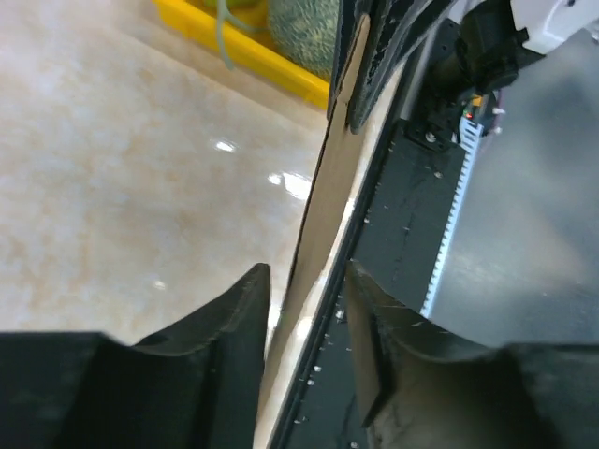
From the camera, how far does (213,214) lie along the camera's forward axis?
40.1 cm

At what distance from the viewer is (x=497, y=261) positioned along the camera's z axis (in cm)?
51.7

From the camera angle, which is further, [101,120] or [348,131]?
[101,120]

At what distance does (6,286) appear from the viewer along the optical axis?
334mm

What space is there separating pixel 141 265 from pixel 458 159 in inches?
16.75

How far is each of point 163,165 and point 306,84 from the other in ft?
0.575

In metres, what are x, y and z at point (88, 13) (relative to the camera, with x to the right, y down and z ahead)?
(-0.227, -0.222, 0.380)

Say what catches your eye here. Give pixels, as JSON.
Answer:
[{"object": "sheet", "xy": [323, 201]}]

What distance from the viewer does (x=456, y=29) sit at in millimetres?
524

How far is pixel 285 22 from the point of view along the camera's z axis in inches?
13.87

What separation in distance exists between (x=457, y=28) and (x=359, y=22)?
1.685 ft

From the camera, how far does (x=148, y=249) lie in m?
0.377

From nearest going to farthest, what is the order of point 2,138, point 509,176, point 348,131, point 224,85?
point 348,131 < point 2,138 < point 224,85 < point 509,176

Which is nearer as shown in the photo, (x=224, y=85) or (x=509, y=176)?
(x=224, y=85)

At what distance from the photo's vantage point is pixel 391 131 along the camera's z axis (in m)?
0.488

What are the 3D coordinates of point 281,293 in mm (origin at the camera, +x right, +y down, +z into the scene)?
(-26, 78, 419)

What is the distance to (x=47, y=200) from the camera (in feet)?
1.153

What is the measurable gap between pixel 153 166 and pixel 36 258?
0.461ft
